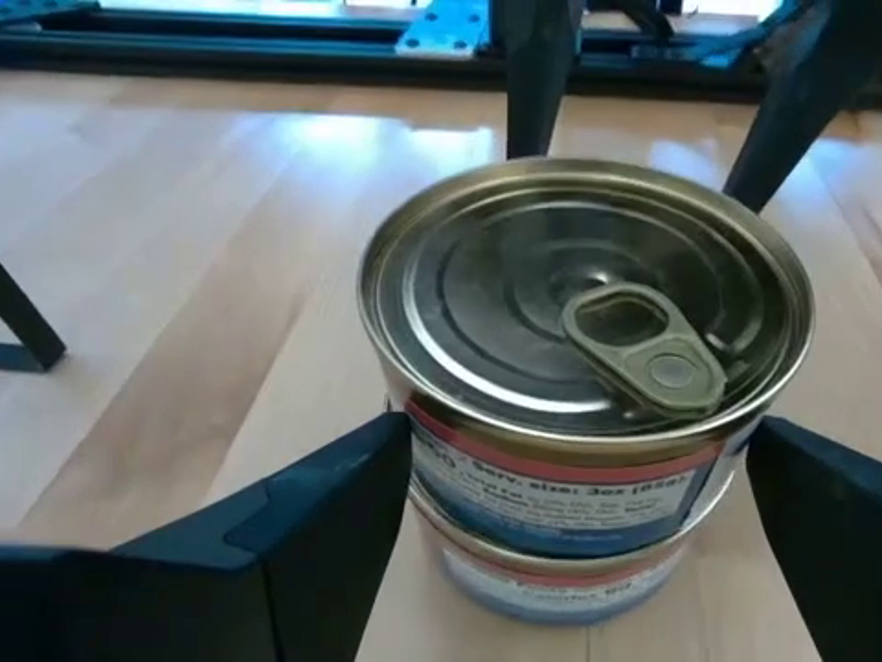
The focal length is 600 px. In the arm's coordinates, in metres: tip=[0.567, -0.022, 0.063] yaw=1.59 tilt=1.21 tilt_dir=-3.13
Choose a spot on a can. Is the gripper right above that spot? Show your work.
Can: pixel (585, 296)
Going straight down, the gripper lands at: (582, 440)
Gap right in the picture ≈ 0.000 m
Gap up in the picture ≈ 0.016 m
Picture right, in the arm's axes = (cos(yaw), sin(yaw)) = (cos(1.59), sin(1.59)) = (-0.019, 1.000)
Picture up, in the arm's axes = (-sin(yaw), cos(yaw)) = (-1.000, -0.019)
Move = gap right × picture right + gap up × picture up = 0.000 × (-0.019, 1.000) + 0.016 × (-1.000, -0.019) = (-0.016, 0.000) m
Target = tip + move = (0.567, -0.022) + (-0.016, 0.000) = (0.551, -0.022) m
Length of the move = √((-0.016)² + 0.000²) = 0.016 m
Lined up (within 0.02 m)? 0.016 < 0.02, so yes
